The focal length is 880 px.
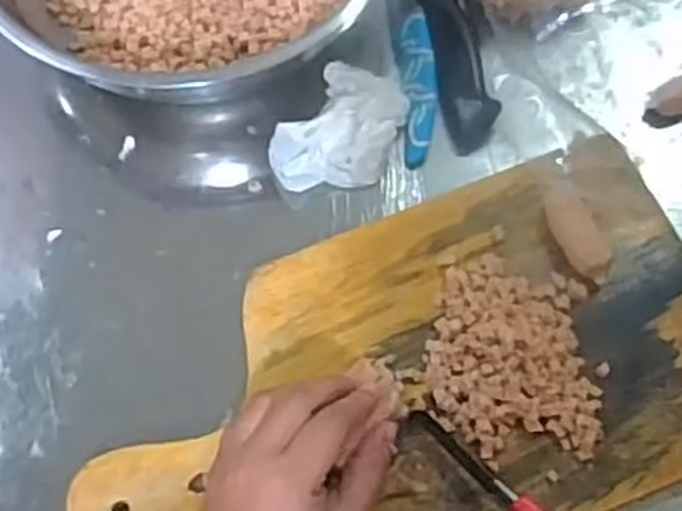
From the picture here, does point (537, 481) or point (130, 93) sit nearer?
point (537, 481)

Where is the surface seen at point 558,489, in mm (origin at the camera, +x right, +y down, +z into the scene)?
(106, 114, 432)

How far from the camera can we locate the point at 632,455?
0.44m

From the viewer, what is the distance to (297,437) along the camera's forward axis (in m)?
0.40

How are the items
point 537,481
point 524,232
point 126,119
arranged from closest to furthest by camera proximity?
point 537,481
point 524,232
point 126,119

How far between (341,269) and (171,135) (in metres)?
0.14

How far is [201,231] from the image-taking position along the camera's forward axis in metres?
0.51

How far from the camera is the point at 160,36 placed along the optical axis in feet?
1.76

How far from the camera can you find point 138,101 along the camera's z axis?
1.778 ft

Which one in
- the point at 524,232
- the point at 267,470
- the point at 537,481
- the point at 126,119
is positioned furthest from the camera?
the point at 126,119

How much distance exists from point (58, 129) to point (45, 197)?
4.5 cm

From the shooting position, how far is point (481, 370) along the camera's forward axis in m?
0.45

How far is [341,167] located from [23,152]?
19.6 cm

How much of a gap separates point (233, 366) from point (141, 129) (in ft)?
0.55

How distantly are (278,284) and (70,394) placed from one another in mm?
128

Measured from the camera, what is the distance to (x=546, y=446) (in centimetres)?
43.8

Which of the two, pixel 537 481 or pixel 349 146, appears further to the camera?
pixel 349 146

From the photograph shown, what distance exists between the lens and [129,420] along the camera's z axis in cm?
46.5

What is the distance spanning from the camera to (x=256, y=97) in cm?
54.8

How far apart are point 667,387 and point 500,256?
10.7cm

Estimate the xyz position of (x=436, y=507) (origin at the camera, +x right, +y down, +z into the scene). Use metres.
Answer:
(0.047, 0.124, 0.433)

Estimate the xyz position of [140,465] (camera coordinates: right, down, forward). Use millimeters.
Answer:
(-102, 106, 443)

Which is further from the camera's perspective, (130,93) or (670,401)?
(130,93)
